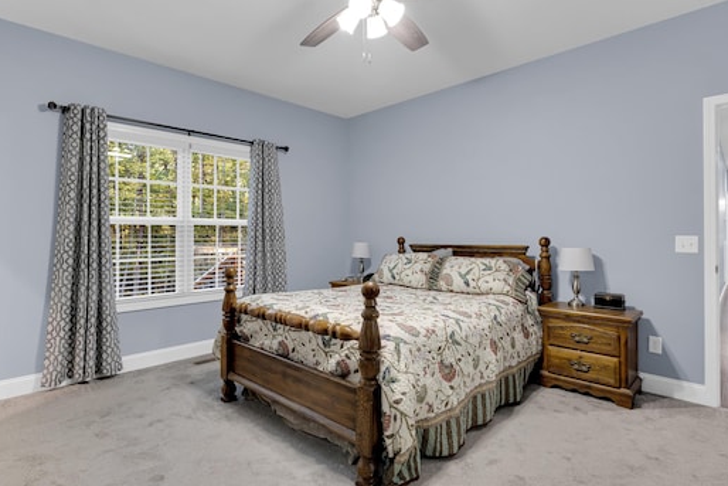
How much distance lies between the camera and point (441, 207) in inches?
179

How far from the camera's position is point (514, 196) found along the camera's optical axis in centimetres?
397

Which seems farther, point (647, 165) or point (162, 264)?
point (162, 264)

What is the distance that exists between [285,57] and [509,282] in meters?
2.69

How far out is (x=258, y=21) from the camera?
3027 millimetres

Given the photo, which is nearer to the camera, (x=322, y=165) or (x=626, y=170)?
(x=626, y=170)

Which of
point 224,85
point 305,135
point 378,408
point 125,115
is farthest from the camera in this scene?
point 305,135

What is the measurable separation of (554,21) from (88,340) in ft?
14.1

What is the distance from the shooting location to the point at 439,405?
2220 mm

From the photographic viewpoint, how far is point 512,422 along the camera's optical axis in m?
2.72

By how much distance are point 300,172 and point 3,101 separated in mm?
2761

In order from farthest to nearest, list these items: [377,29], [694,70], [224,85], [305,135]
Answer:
[305,135] → [224,85] → [694,70] → [377,29]

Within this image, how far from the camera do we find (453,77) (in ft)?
13.6

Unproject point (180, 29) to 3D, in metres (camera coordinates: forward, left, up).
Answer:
(3.12, 1.40, 1.64)

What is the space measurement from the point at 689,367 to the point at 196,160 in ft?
14.6

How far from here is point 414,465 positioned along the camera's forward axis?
206 centimetres

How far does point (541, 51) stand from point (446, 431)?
3142 millimetres

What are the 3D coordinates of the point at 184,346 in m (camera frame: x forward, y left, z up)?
(3.99, 1.72, -0.99)

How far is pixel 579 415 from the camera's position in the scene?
2.82m

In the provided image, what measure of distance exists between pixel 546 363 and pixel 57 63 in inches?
177

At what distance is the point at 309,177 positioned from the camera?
507 cm

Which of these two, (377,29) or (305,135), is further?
(305,135)

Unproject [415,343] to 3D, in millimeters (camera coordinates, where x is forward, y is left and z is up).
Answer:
(2172, -262, -513)
